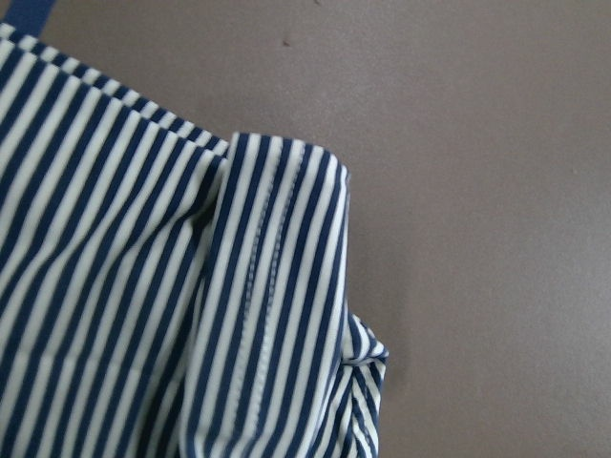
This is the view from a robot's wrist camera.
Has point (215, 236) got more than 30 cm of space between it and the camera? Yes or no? No
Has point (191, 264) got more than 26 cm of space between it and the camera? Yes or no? No
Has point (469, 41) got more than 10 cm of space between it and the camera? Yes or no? Yes
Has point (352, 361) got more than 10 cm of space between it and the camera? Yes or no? Yes
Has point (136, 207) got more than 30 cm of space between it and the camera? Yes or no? No
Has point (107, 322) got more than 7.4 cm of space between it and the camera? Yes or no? Yes
